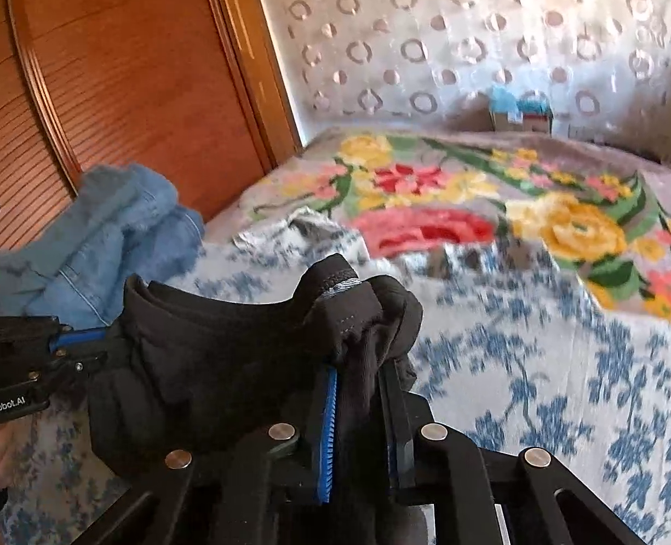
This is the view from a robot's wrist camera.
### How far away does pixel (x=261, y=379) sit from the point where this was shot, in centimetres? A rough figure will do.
16

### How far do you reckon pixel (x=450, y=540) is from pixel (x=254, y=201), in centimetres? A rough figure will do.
99

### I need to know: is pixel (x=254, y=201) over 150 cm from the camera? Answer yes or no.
No.

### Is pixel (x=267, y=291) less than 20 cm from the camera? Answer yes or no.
No.

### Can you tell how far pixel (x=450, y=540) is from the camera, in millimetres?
46

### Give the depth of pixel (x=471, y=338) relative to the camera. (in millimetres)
219

